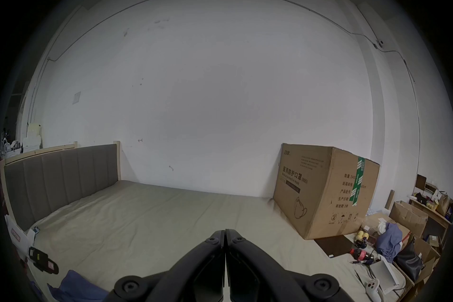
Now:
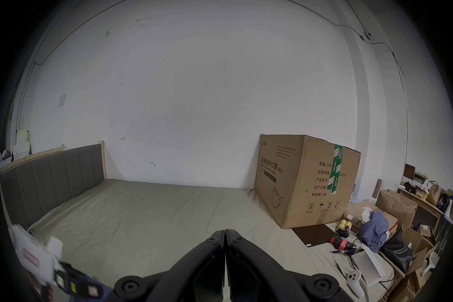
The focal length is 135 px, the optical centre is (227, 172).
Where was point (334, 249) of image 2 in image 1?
[353, 260]
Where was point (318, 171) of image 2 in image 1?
[343, 182]
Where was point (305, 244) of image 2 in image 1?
[328, 255]
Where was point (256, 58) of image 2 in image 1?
[278, 66]
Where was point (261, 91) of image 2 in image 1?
[284, 100]
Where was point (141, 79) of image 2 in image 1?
[161, 80]
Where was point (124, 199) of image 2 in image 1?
[140, 203]
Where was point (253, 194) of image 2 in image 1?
[273, 203]
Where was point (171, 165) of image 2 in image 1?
[190, 170]
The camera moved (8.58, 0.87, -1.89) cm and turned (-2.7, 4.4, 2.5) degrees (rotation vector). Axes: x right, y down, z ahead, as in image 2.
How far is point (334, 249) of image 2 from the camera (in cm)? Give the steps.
Same point in image 1: (353, 260)
Lens distortion: too large to triangulate
Depth: about 45.4 cm
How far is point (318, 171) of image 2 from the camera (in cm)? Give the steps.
Same point in image 1: (343, 182)
Lens distortion: too large to triangulate
Depth: about 58.1 cm
